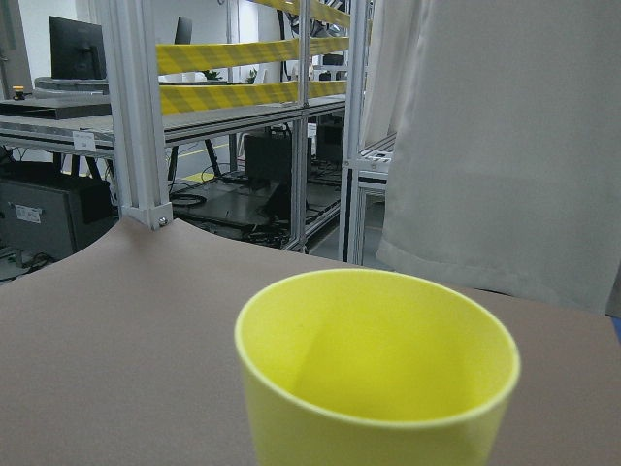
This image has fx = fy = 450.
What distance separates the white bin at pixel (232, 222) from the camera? Not found
